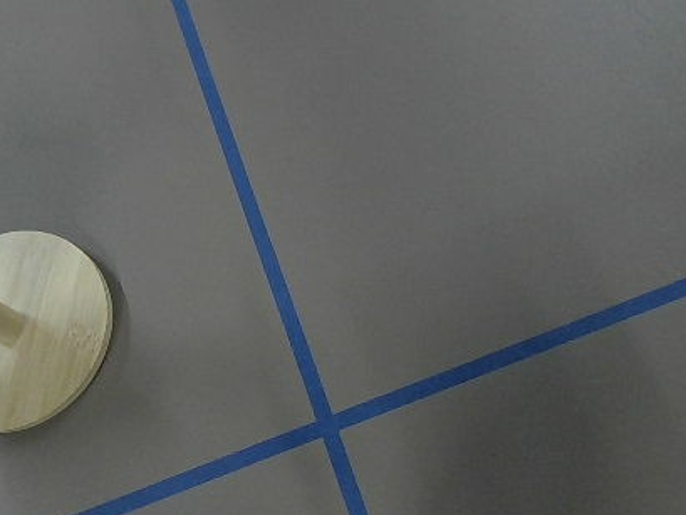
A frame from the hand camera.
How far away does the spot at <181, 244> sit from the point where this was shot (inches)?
Depth: 19.6 inches.
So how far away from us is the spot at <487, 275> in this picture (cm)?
The camera is 47.0 centimeters from the spot at <487, 275>.
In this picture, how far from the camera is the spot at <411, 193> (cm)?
I'd say 49.3 centimeters.
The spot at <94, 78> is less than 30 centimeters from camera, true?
No
